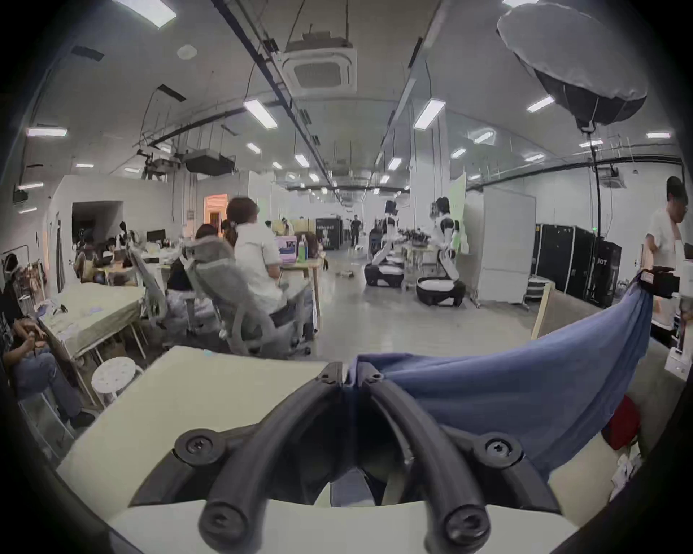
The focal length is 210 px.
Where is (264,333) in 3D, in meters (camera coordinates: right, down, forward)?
(-0.458, 0.308, 1.051)

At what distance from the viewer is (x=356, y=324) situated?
2.244 metres

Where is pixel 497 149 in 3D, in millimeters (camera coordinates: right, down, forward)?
(5526, -4703, 5247)

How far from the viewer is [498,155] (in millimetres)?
5496

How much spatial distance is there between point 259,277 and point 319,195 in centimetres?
697.3

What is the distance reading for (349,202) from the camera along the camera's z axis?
7.322 metres

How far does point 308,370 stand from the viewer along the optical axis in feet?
2.555

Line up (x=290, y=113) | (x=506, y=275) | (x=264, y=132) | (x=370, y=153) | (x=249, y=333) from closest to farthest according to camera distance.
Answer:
(x=249, y=333), (x=506, y=275), (x=290, y=113), (x=264, y=132), (x=370, y=153)

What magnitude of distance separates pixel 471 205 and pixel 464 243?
67.5 cm

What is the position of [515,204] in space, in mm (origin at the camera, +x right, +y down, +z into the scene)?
(2501, -1088, 2248)

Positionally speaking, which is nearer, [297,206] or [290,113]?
[290,113]

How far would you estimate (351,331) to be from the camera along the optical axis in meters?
2.072

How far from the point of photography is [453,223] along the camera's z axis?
7.973 ft

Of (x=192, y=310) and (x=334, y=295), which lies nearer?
(x=192, y=310)

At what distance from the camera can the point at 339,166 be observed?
7.438 m

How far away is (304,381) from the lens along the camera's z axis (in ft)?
2.327

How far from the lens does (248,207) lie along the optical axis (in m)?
1.144

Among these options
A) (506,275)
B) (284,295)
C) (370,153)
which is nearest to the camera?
(284,295)

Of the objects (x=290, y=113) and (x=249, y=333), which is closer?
(x=249, y=333)

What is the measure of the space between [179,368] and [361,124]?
755.9 centimetres

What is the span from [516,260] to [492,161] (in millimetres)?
6231

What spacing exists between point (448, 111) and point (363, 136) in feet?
10.236

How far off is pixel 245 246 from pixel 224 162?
20.687 feet
